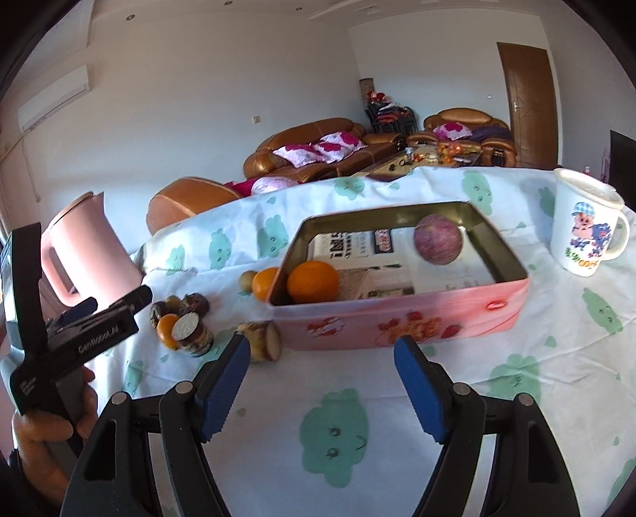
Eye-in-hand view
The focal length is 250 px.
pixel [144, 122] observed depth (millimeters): 1503
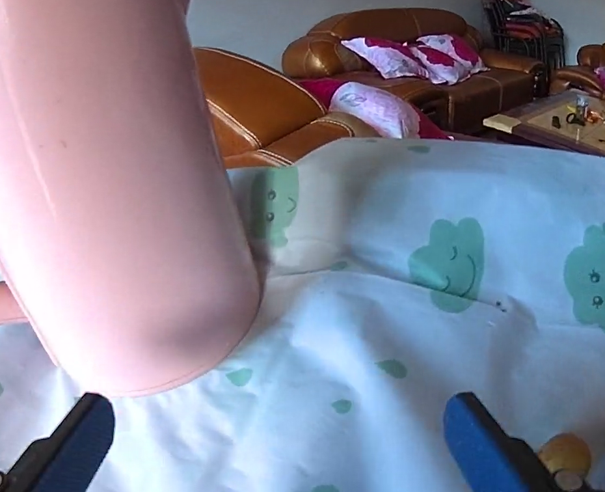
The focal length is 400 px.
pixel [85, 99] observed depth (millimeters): 123
